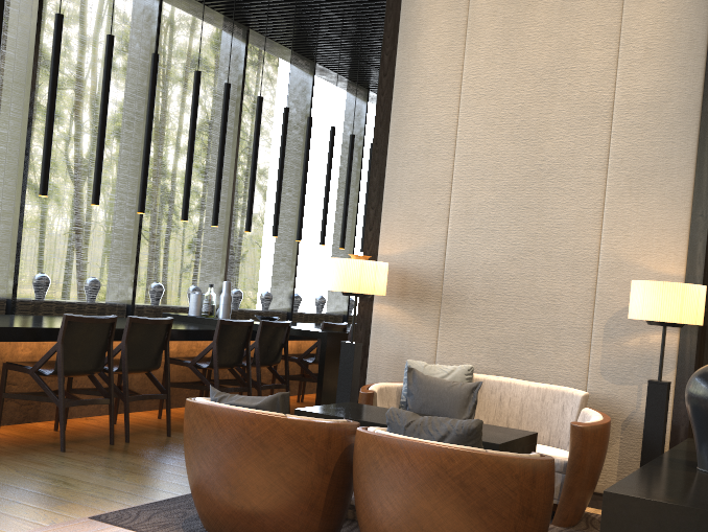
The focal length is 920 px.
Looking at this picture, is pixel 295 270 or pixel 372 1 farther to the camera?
pixel 295 270

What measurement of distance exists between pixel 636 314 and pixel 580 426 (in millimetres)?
682

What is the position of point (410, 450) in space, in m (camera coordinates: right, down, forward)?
(0.21, 0.67, 3.35)

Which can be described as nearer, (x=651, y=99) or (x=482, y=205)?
(x=651, y=99)

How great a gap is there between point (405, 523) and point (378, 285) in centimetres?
252

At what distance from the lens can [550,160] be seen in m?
5.67

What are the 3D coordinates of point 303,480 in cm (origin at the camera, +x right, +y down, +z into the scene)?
(-21, 87, 374)

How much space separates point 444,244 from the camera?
5955mm

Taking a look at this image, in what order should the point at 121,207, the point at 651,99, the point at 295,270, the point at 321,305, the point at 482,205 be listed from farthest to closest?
1. the point at 321,305
2. the point at 295,270
3. the point at 121,207
4. the point at 482,205
5. the point at 651,99

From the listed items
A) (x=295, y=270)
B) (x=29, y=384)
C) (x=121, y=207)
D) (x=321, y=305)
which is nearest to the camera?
(x=29, y=384)

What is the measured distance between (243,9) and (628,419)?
6199 millimetres

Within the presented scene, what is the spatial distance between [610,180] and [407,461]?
279 centimetres

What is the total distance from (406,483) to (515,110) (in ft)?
10.2

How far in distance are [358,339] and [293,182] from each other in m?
5.77

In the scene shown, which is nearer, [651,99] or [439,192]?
[651,99]

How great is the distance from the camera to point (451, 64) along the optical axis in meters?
6.02

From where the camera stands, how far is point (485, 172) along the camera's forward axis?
586 cm

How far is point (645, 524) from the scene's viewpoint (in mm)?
3109

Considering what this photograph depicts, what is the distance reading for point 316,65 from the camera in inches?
464

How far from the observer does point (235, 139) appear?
33.8 ft

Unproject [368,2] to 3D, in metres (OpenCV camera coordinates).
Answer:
(0.13, -2.56, 9.11)

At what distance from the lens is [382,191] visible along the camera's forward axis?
6.19 meters

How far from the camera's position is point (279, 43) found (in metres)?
10.9
